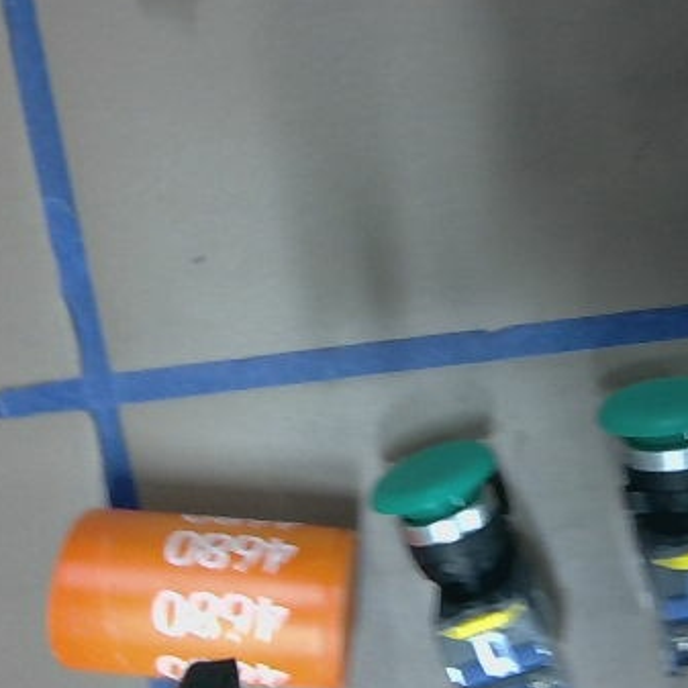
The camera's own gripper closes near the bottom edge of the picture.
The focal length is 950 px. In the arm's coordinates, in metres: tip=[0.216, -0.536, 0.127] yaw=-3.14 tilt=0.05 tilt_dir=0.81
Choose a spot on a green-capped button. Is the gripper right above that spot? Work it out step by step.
Green-capped button: pixel (439, 478)
Spot straight below the gripper: (507, 459)
Offset right in the picture: about -0.019 m
Offset up in the picture: about 0.003 m
Picture right, in the arm's axes = (cos(yaw), sin(yaw)) = (cos(-3.14), sin(-3.14)) = (-1.000, -0.002)
Picture up, in the arm's axes = (-sin(yaw), cos(yaw)) = (0.002, -1.000)
Move = offset right * picture right + offset up * picture up = -0.019 * (-1.000, -0.002) + 0.003 * (0.002, -1.000) = (0.019, -0.003) m
Target = tip + move = (0.216, -0.536) + (0.019, -0.003) = (0.235, -0.539) m
Distance to move = sqrt(0.019^2 + (-0.003)^2) = 0.019 m
Lined up (within 0.02 m)? 0.019 < 0.02, so yes
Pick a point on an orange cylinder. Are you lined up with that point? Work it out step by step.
Orange cylinder: pixel (160, 591)
Spot straight below the gripper: (507, 459)
Offset right in the picture: about -0.095 m
Offset up in the picture: about -0.024 m
Picture right, in the arm's axes = (cos(yaw), sin(yaw)) = (cos(-3.14), sin(-3.14)) = (-1.000, -0.002)
Picture up, in the arm's axes = (-sin(yaw), cos(yaw)) = (0.002, -1.000)
Move = offset right * picture right + offset up * picture up = -0.095 * (-1.000, -0.002) + (-0.024) * (0.002, -1.000) = (0.095, 0.024) m
Target = tip + move = (0.216, -0.536) + (0.095, 0.024) = (0.311, -0.512) m
Distance to move = sqrt(0.095^2 + 0.024^2) = 0.098 m
Lined up (within 0.02 m)? 0.098 >= 0.02, so no
